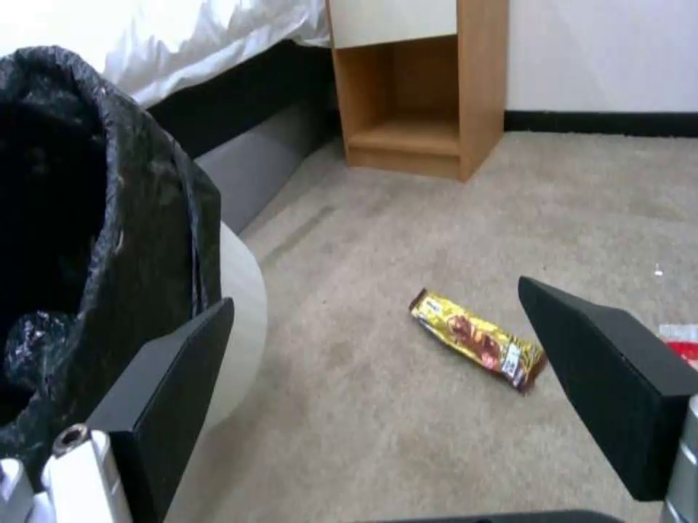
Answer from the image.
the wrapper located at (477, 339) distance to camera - 53 centimeters
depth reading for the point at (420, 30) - 85 centimeters
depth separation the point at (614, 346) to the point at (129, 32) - 55 centimeters
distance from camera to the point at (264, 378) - 58 centimeters
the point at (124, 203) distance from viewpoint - 24 centimeters
